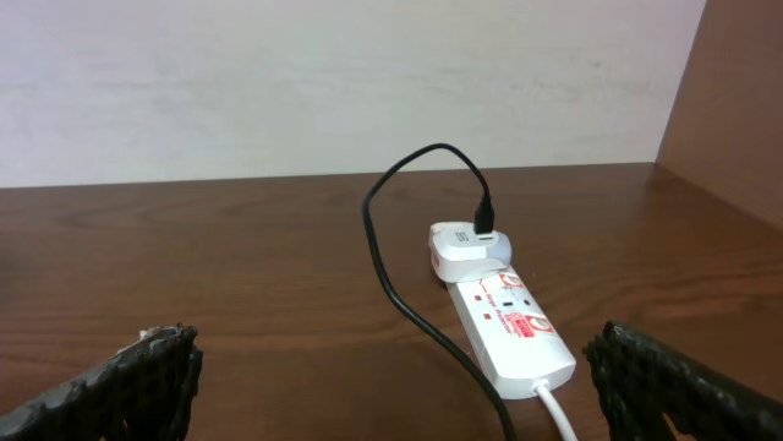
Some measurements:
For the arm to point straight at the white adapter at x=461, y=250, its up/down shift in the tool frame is 96 mm down.
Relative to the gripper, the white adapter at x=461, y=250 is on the right.
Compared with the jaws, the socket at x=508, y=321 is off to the right.
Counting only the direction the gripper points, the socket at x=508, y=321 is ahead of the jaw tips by 174 mm.
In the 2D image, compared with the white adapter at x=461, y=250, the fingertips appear lower.
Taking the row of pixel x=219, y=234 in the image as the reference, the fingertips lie below it.
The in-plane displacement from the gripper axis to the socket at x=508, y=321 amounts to 92 mm right and 127 mm down.
